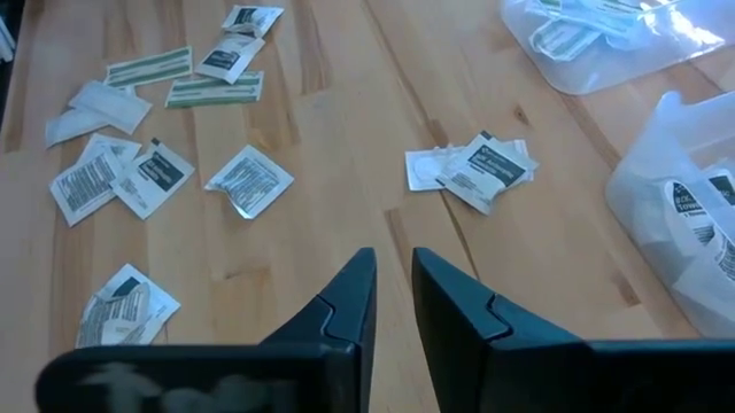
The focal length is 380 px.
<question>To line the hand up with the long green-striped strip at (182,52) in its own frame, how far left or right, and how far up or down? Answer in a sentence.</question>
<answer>Go 193 mm left and 67 mm up.</answer>
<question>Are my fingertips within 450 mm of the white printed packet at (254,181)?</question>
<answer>yes</answer>
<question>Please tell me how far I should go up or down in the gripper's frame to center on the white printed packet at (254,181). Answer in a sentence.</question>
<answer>Shift 30 mm down.</answer>
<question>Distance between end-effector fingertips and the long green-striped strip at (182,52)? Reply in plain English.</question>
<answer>Distance from the fingertips to the long green-striped strip at (182,52): 363 mm.</answer>
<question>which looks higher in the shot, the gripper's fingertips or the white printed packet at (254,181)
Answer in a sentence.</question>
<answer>In the shot, the white printed packet at (254,181) appears higher than the gripper's fingertips.</answer>
